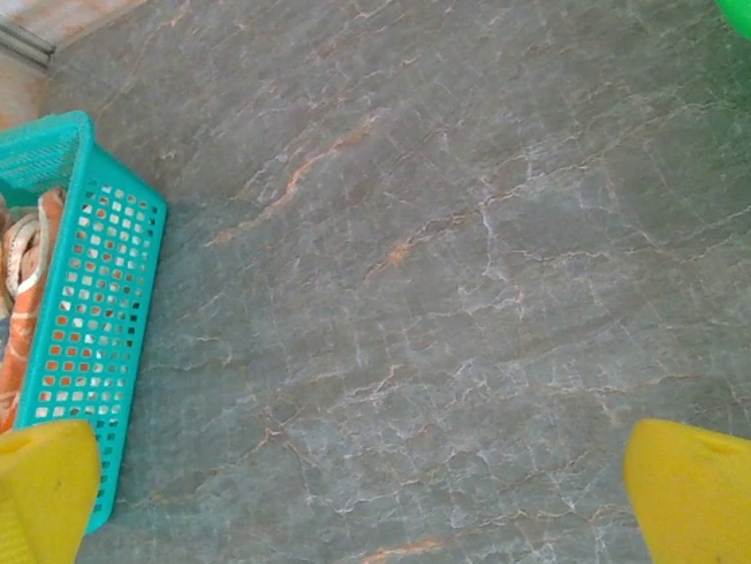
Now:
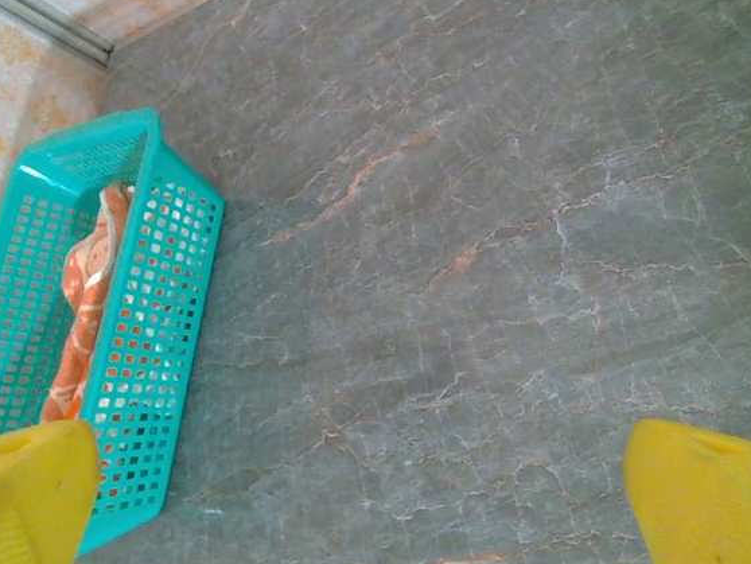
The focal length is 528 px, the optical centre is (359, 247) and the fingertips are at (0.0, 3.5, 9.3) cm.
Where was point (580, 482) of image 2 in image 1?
[507, 465]
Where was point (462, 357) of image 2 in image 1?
[396, 350]
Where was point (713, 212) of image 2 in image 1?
[625, 200]
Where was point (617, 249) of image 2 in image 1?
[538, 239]
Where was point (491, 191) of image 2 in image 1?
[422, 186]
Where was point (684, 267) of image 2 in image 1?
[599, 254]
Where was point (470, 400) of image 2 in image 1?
[405, 392]
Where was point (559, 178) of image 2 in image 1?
[485, 171]
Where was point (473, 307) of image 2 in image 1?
[406, 300]
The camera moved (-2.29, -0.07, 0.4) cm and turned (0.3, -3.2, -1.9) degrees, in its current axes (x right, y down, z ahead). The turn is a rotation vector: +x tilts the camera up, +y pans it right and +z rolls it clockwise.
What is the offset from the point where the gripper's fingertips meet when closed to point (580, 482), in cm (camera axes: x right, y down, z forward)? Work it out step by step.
Same point in image 1: (507, 465)
Lens distortion: small
Corrected for the turn = (507, 465) rotated by (-0.3, 3.2, 1.9) degrees = (532, 477)
Parallax in x = 532 - 580 = -48 px
Pixels from centre = 532 - 359 = 173 px
Depth = (focal length · move right - pixels from centre · move ahead) / parallax = (528 · (-2.29) - 173 · 0.4) / (-48) = (-1209.12 - 69.2) / (-48) = -1278.32 / (-48) = 26.6 cm
Right of the camera ≈ 11.3 cm
Down from the camera ≈ 12.0 cm
From the fingertips = (right, down, depth) - fingertips = (11.3, 12.0, 26.6) - (0.0, 3.5, 9.3) = (11.3, 8.5, 17.3) cm
Between the fingers? no
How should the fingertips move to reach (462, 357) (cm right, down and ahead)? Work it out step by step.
Same point in image 1: (396, 350)
Lens distortion: small
Corrected for the turn = (396, 350) rotated by (-0.3, 3.2, 1.9) degrees = (422, 355)
Parallax in x = 422 - 462 = -40 px
Pixels from centre = 422 - 359 = 63 px
Depth = (focal length · move right - pixels from centre · move ahead) / parallax = (528 · (-2.29) - 63 · 0.4) / (-40) = (-1209.12 - 25.2) / (-40) = -1234.32 / (-40) = 30.9 cm
Right of the camera = (x - centre x) · depth / focal length = (462 - 359) · 30.9 / 528 = 6.0 cm
Down from the camera = (y - centre y) · depth / focal length = (357 - 247) · 30.9 / 528 = 6.4 cm
From the fingertips = (right, down, depth) - fingertips = (6.0, 6.4, 30.9) - (0.0, 3.5, 9.3) = (6.0, 2.9, 21.6) cm
Between the fingers? no
